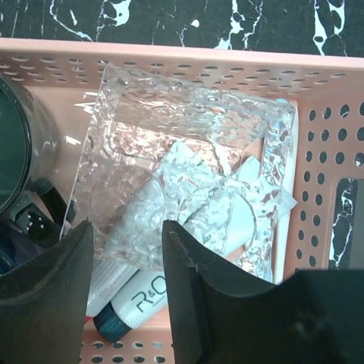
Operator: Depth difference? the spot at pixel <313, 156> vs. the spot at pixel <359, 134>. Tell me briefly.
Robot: 39 millimeters farther.
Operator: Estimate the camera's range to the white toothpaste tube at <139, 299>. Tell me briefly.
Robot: Maybe 233 millimeters.
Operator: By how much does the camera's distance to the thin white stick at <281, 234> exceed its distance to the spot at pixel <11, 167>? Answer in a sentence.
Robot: That's about 43 millimeters.
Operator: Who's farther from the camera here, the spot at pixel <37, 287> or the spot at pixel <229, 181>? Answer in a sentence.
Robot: The spot at pixel <229, 181> is further away.
